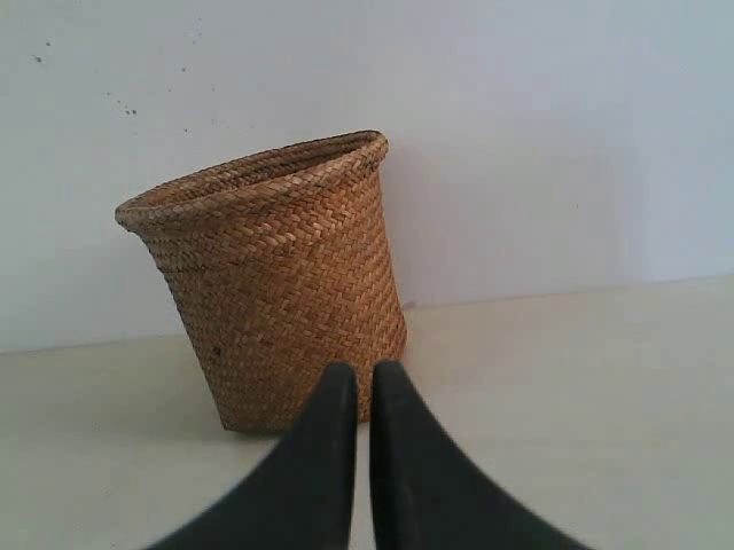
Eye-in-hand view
How far would the fingers have to move in a straight line to touch the wicker basket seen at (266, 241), in centimetres?

33.2 centimetres

